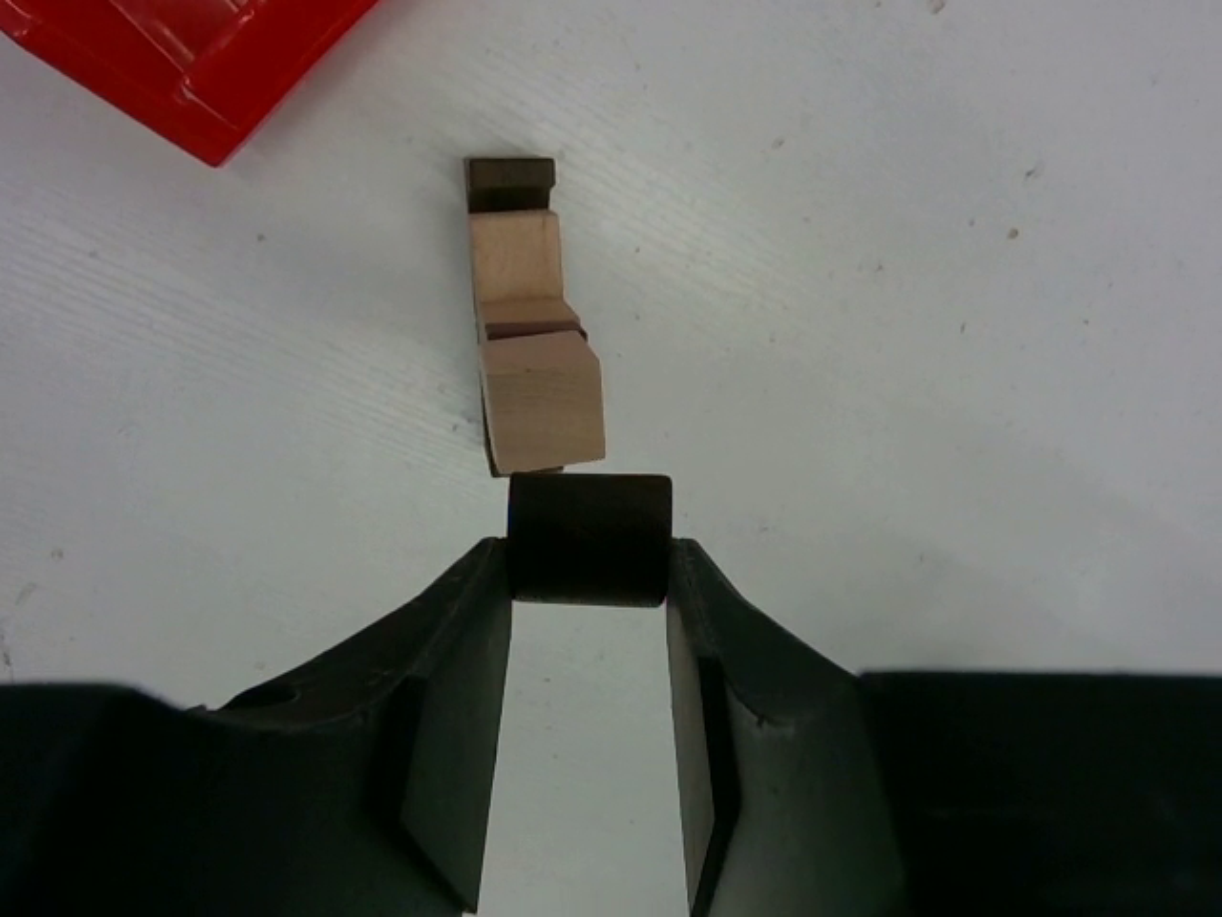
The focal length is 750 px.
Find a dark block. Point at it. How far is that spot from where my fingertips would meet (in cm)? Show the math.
Where the fingertips would meet: pixel (581, 587), depth ≈ 14.8 cm
Dark block: pixel (590, 535), depth ≈ 14.9 cm
Ahead = object depth - fingertip depth = 14.9 - 14.8 = 0.1 cm
Right of the fingertips ≈ 0.2 cm
Down from the fingertips ≈ -1.0 cm
Straight-line distance = √(ahead² + right² + down²) = √(0.1² + 0.2² + (-1.0)²) = 1.0 cm
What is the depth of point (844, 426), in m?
0.380
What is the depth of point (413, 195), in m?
0.280
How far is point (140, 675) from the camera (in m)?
0.326
